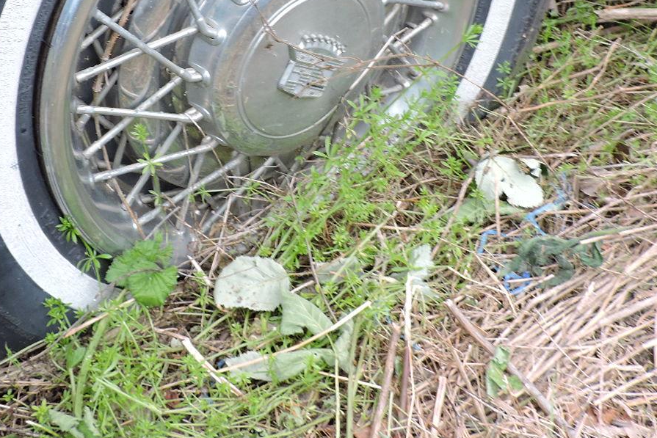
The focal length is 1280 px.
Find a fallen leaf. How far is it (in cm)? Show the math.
Pixel: (277, 364)
Edge pixels: (227, 367), (334, 358)
Size in pixels = √((334 − 227)² + (367 − 358)²) = 107 px
Actual size ≈ 7.2 cm
Depth = focal length × actual size ÷ size in pixels = 1280 × 7.2 ÷ 107 = 86.1 cm
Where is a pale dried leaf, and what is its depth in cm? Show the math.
Pixel: (252, 284)
Edge pixels: (216, 287), (288, 280)
Size in pixels = √((288 − 216)² + (287 − 280)²) = 72 px
Actual size ≈ 5.1 cm
Depth = focal length × actual size ÷ size in pixels = 1280 × 5.1 ÷ 72 = 90.7 cm
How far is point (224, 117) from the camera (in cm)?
87.7
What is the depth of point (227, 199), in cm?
94.8
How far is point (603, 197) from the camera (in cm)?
99.1
